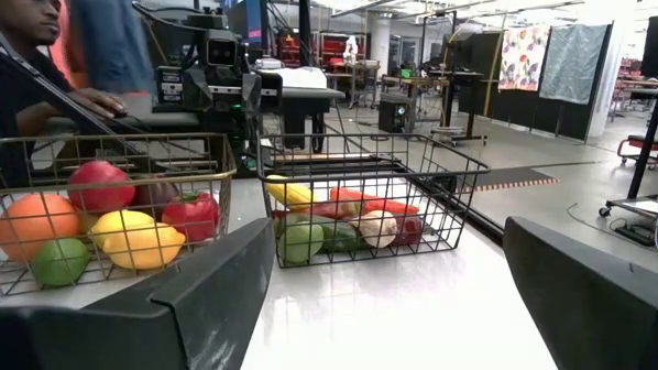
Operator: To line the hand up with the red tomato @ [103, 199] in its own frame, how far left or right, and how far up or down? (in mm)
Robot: left 303 mm; down 115 mm
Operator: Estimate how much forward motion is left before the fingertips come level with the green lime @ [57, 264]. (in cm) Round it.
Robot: 21 cm
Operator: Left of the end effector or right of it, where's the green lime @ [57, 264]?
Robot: left
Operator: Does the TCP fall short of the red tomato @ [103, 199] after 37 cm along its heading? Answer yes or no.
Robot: no
